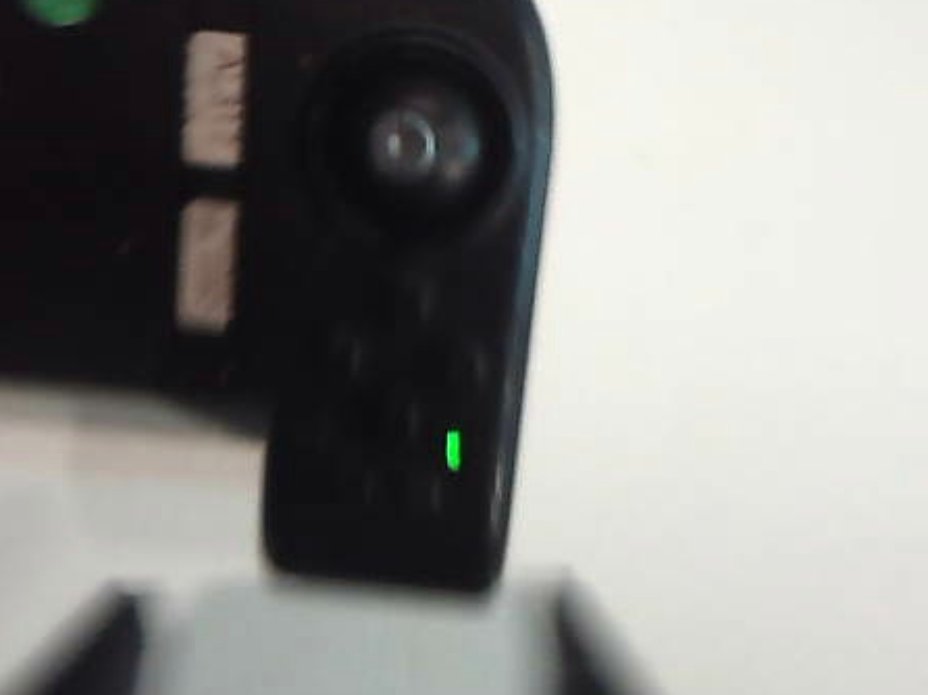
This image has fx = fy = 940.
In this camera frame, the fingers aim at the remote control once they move up.
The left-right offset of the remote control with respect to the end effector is 2.9 cm left.
